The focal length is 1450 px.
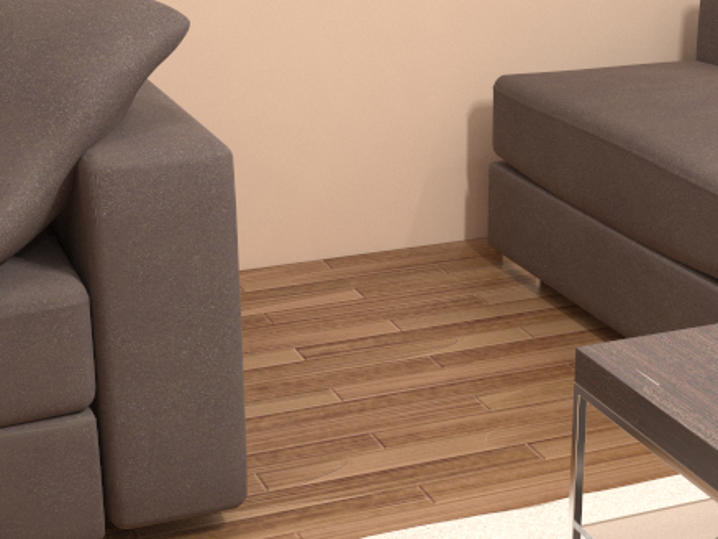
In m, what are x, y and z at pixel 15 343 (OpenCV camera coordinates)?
(-0.57, 0.12, 2.42)

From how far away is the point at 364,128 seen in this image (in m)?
4.13

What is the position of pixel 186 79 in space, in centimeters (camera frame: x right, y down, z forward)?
(-46, -51, 390)

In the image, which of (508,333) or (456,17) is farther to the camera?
(456,17)

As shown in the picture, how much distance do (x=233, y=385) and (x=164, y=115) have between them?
51 cm

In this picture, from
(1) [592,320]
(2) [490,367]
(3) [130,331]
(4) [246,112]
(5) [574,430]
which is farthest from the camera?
(4) [246,112]

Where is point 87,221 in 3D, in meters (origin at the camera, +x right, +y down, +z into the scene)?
(-0.45, -0.08, 2.44)

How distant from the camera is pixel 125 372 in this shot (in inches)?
99.3

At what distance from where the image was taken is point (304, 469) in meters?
2.97

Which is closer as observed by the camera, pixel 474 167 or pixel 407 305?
pixel 407 305

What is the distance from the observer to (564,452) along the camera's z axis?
9.94ft

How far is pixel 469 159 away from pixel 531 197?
0.48m

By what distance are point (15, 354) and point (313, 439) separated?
0.85 meters

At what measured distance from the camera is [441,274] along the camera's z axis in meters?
4.08

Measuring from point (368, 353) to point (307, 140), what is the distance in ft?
2.62

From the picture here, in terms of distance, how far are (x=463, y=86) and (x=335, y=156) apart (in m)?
0.43

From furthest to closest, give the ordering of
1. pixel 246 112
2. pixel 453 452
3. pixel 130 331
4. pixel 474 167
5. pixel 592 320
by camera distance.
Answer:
pixel 474 167 > pixel 246 112 > pixel 592 320 > pixel 453 452 > pixel 130 331

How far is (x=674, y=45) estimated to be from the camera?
14.5 ft

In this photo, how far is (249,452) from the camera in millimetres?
3047

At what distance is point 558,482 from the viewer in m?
2.91

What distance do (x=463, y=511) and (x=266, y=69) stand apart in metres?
1.62

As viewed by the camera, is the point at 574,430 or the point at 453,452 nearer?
the point at 574,430

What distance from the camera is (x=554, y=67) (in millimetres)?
4296
